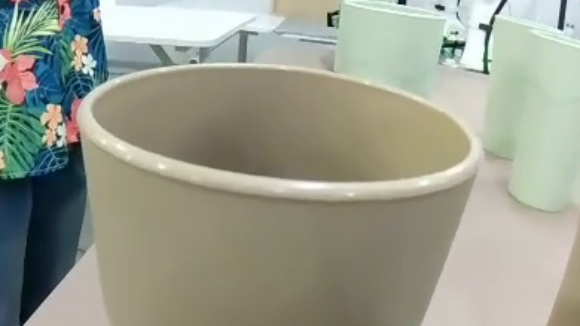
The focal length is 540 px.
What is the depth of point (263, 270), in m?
0.08
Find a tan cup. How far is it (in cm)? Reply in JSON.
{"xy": [278, 206], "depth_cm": 7.0}
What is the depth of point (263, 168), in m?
0.14
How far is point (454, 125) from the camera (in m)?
0.10
